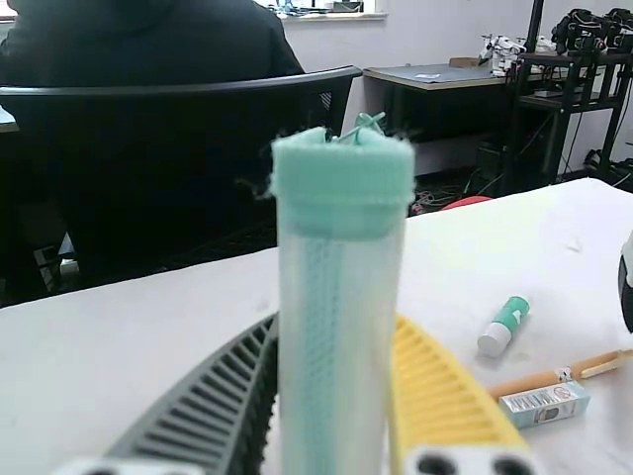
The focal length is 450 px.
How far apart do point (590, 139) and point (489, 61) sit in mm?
935

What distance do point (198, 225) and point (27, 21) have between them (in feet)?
1.214

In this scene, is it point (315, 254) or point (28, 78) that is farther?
point (28, 78)

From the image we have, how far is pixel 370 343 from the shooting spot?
110 millimetres

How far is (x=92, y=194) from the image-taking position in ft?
2.092

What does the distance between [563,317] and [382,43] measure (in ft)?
8.223

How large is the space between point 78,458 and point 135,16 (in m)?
0.605

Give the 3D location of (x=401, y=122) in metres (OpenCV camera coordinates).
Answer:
(0.490, -0.666, 2.579)

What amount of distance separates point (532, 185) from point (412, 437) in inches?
99.78

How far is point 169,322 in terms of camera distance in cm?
43.8

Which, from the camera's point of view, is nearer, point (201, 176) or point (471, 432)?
point (471, 432)

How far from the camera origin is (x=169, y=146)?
60.8cm

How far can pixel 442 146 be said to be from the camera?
2.726 meters

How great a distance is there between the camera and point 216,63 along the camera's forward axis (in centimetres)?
73.6

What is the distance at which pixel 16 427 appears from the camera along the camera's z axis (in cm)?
32.8

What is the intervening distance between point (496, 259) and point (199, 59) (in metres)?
0.544

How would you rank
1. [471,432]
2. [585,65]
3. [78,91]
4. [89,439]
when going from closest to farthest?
1. [471,432]
2. [89,439]
3. [78,91]
4. [585,65]

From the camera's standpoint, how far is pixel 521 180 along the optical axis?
2381 mm

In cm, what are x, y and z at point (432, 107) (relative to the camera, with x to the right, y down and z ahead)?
(67.7, -75.6, 259.6)

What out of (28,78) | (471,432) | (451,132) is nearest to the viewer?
(471,432)

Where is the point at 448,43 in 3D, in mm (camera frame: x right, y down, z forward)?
(801, -1176, 2712)

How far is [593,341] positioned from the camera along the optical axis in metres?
0.381

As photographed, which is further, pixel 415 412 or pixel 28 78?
pixel 28 78
